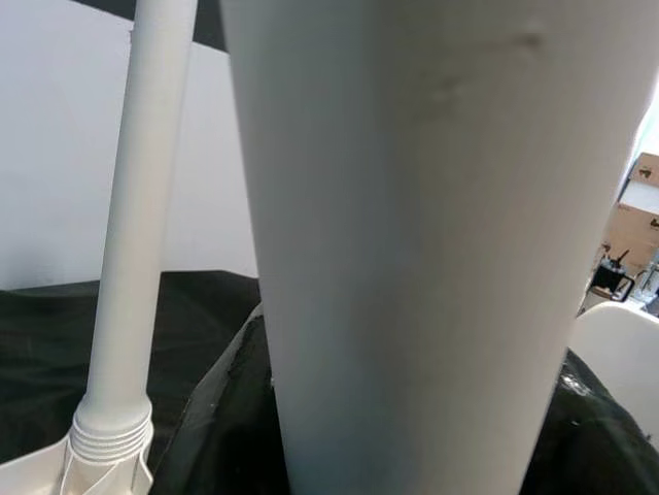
**Find the distance between the upright leg near (135, 227) and the camera.**
247mm

**For the tilted leg near (412, 248) and pixel (143, 314), which is farther from the camera?**
pixel (143, 314)

**distance from the upright leg near (135, 227) to pixel (25, 423)?**
221mm

**distance camera pixel (119, 194)**
241mm

**How far does the camera sit from pixel (138, 432)?**
285mm

**From where this photo was taken, how far away is pixel (148, 103)?**
231mm

**Do you think pixel (139, 304) or pixel (25, 423) is closer to the camera?**
pixel (139, 304)

**How far from the tilted leg near (412, 248) is pixel (99, 443)?**
305mm

